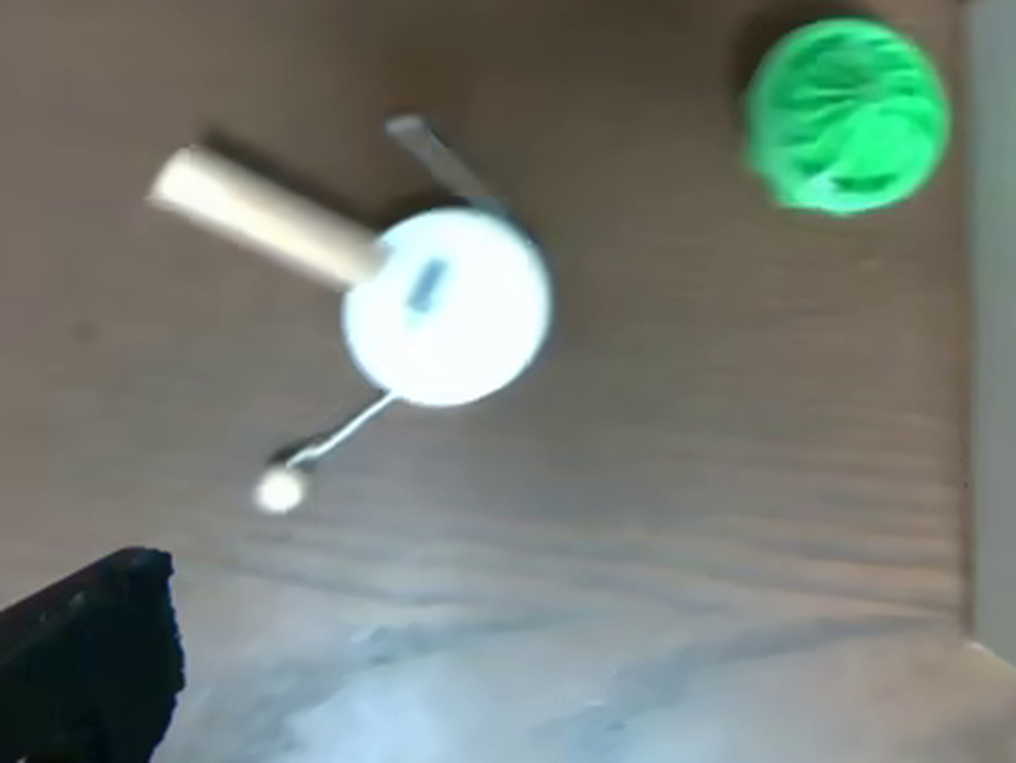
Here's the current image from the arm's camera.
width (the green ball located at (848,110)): 54 mm
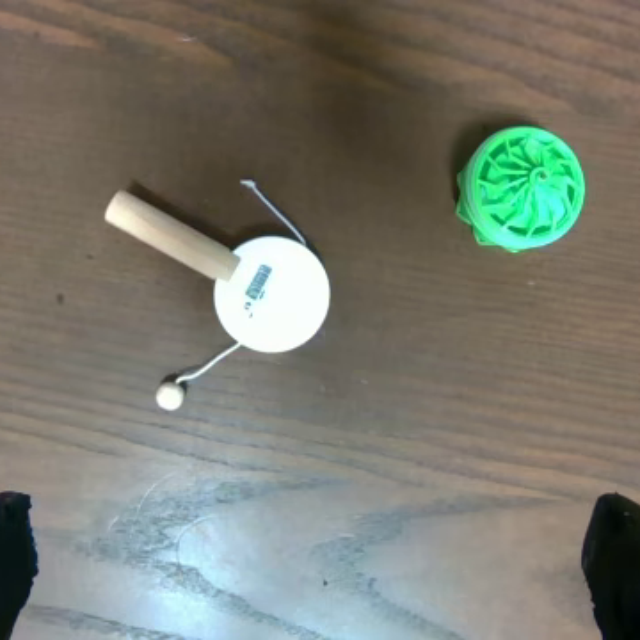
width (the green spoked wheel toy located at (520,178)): 52 mm
